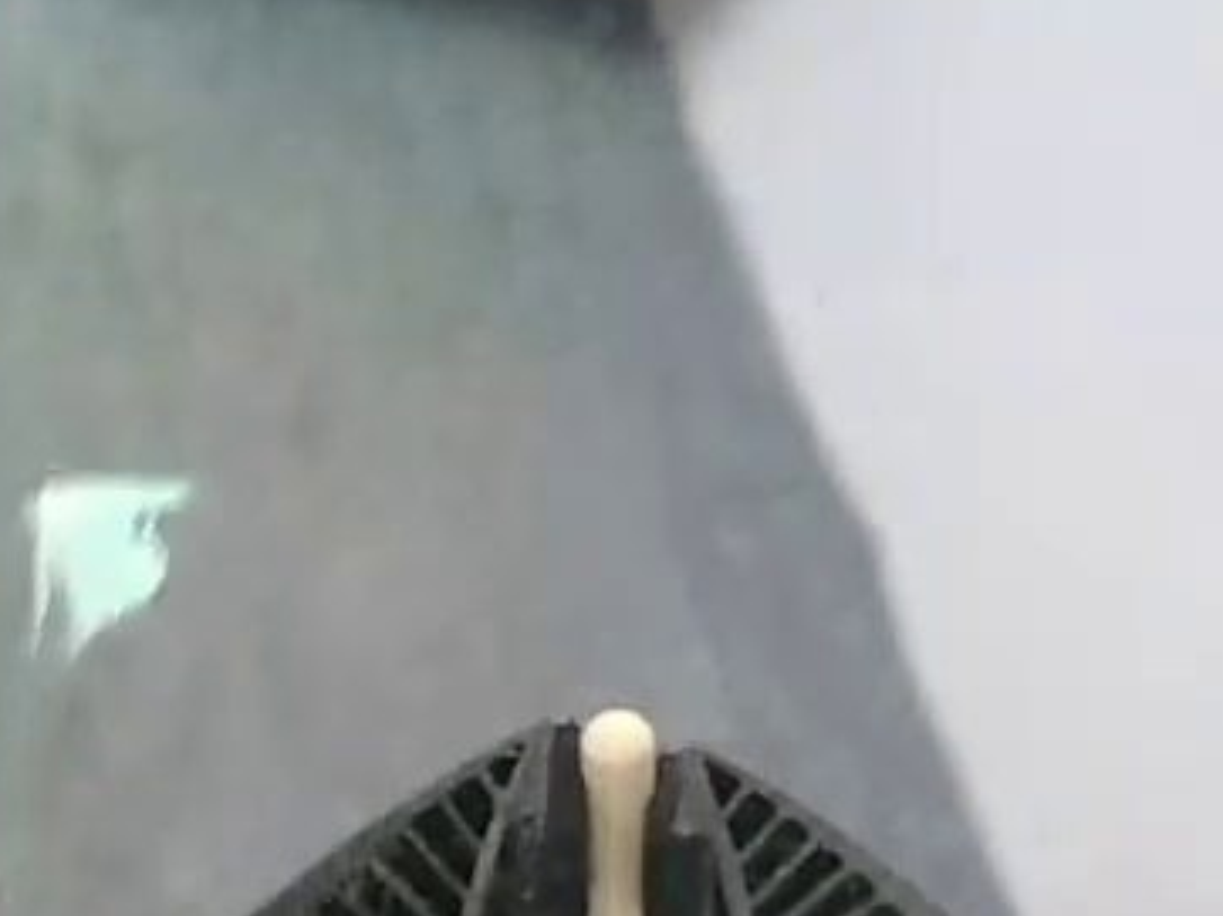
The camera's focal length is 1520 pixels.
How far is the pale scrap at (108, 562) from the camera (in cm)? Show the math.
Physical size ≈ 3.9 cm
Edges: (108, 474), (108, 627)
Size in the image = 627 - 474 = 153 px
Distance = focal length × physical size / size in the image = 1520 × 3.9 / 153 = 38.7 cm
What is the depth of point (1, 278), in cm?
38.4
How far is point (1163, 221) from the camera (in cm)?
45.0
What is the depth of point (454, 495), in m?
0.44
